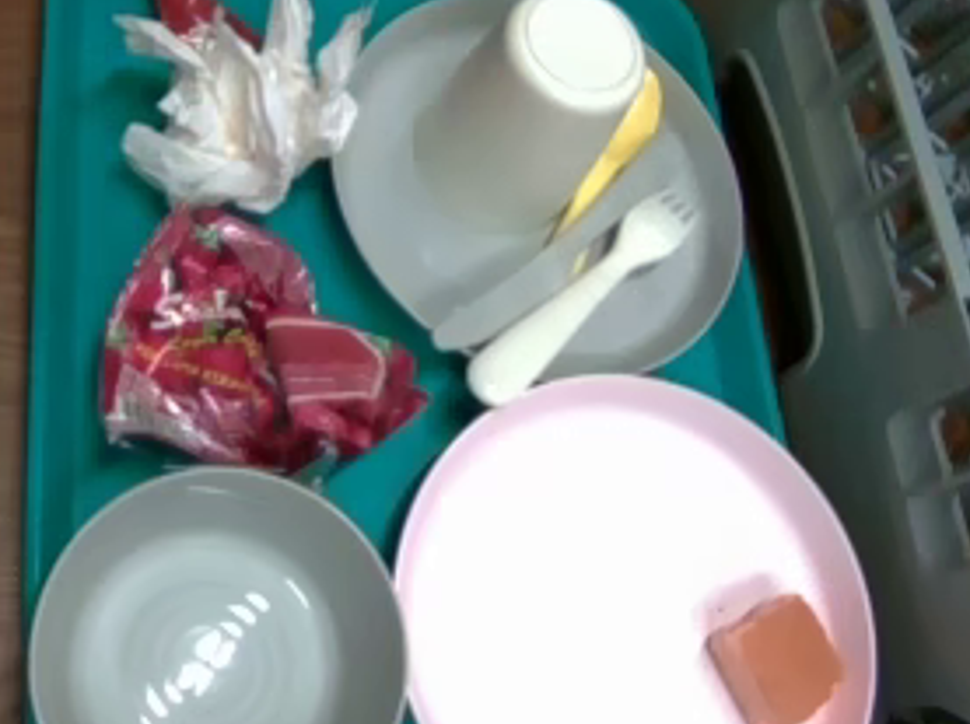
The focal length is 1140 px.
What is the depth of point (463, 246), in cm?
47.7
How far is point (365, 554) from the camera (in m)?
0.376
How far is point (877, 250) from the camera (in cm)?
45.2
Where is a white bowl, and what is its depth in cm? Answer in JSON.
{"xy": [215, 659], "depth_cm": 39.1}
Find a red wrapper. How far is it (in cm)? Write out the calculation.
Pixel: (264, 389)
Endpoints: (112, 312), (415, 385)
Span in pixels = √((415 - 112)² + (385 - 312)²) = 312 px
Actual span ≈ 11.3 cm
Distance = focal length · actual span / span in pixels = 1140 · 11.3 / 312 = 41.3 cm
